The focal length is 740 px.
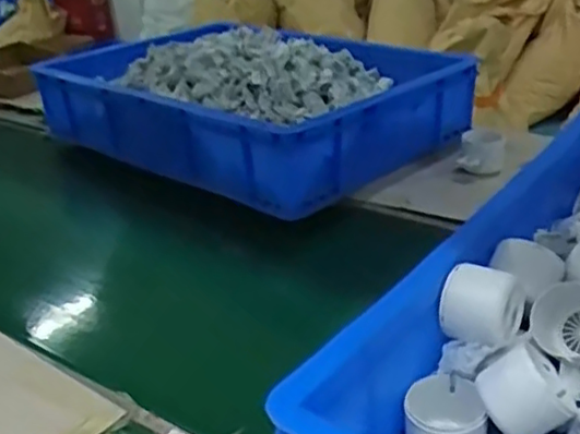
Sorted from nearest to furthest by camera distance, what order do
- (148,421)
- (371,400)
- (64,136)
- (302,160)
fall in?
(371,400) → (148,421) → (302,160) → (64,136)

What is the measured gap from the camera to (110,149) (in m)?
1.080

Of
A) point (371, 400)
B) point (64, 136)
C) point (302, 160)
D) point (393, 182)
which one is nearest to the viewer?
point (371, 400)

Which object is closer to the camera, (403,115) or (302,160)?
(302,160)

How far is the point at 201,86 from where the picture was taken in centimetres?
97.0

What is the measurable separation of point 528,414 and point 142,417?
30.8 centimetres

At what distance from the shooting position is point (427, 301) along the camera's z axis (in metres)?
0.544

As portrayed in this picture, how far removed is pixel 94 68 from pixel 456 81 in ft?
1.783

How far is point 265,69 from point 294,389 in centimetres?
65.5

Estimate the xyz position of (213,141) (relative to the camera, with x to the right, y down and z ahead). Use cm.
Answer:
(-9.4, -9.3, 91.2)

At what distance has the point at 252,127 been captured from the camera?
0.836 m

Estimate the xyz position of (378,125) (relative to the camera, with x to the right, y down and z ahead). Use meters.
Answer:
(0.111, -0.114, 0.921)

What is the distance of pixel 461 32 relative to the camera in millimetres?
2512

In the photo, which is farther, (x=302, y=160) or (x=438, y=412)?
(x=302, y=160)

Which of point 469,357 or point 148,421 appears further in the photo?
point 148,421

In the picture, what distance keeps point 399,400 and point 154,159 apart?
641 mm

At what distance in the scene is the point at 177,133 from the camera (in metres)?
0.971

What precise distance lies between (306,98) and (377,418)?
58.7 centimetres

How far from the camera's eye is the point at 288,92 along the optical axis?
999 millimetres

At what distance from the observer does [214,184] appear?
993mm

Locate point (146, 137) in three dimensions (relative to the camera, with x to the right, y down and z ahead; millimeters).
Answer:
(-201, -112, 1046)

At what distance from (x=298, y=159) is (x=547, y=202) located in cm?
28.0

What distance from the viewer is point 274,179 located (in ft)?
2.861
